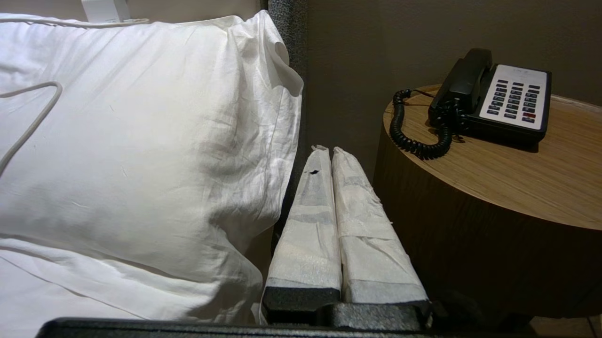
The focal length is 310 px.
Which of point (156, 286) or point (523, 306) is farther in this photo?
point (523, 306)

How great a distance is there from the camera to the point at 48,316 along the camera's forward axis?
0.23 meters

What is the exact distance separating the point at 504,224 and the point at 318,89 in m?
0.54

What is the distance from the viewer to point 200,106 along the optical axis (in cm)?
35.0

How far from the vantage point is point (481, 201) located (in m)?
0.34

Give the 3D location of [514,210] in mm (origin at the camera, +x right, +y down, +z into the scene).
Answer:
(224, 42, 326)

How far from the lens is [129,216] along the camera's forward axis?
0.880 ft

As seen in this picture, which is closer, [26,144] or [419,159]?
[26,144]

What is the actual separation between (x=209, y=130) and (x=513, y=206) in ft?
1.12

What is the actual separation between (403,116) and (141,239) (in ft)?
1.33

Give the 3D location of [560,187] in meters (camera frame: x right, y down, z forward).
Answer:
(0.302, 0.018, 0.361)

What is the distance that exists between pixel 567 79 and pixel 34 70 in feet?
3.29

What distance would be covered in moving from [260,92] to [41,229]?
0.30m

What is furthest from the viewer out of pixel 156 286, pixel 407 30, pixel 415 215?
pixel 407 30

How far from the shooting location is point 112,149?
0.975 ft

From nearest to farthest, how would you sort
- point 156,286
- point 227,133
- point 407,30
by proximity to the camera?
point 156,286, point 227,133, point 407,30

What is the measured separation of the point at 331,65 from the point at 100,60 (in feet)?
1.59

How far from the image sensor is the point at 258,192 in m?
0.37

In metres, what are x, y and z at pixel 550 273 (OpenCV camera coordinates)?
(0.280, 0.117, 0.347)

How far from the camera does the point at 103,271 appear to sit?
0.879 ft

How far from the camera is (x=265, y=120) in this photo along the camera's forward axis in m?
0.45

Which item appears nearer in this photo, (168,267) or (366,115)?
(168,267)

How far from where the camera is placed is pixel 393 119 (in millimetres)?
474
